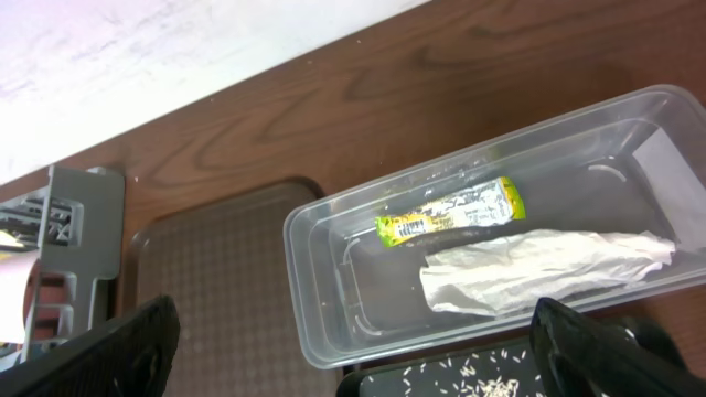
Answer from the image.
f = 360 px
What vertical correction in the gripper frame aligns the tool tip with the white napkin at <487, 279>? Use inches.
Down 5.1 inches.
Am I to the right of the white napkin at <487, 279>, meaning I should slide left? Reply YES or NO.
NO.
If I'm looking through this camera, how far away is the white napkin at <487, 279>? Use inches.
12.6 inches.
